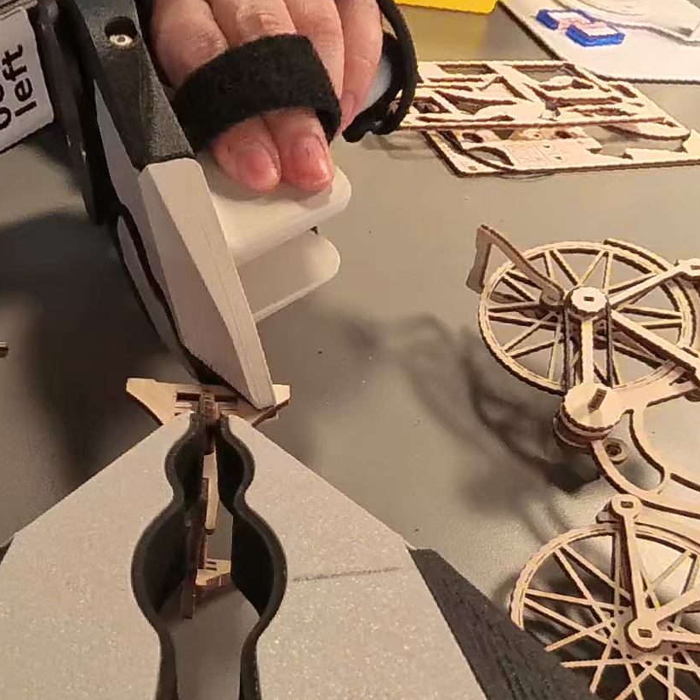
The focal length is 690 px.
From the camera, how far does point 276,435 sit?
225 mm

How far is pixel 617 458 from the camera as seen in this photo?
236 millimetres

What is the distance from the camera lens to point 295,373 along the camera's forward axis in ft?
0.81

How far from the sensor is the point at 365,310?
0.28 meters

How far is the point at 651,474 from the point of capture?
0.831ft

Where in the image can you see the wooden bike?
[678, 514]

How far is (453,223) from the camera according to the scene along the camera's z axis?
0.35m

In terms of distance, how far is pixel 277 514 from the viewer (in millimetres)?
101
